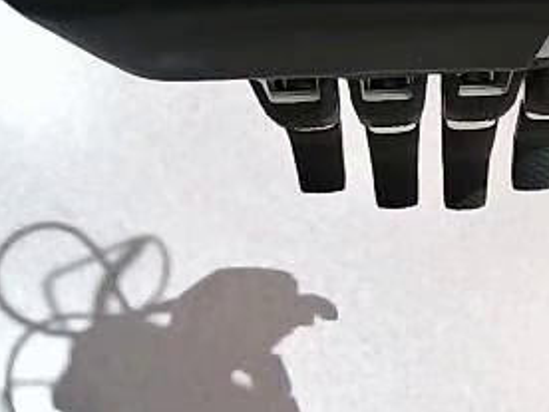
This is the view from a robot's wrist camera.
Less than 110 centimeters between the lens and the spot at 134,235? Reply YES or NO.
YES

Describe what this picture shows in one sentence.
Black gripper fingers hang from a dark body over a pale, plain surface, with a grey shadow that includes looping cable shapes cast on it.

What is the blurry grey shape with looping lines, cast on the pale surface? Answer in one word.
Shadow

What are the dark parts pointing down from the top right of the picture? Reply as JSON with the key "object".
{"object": "gripper fingers"}

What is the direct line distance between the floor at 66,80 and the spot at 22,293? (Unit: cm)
roughly 17.2 centimeters

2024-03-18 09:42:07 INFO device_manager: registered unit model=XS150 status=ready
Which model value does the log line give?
The log line gives the model as XS150.

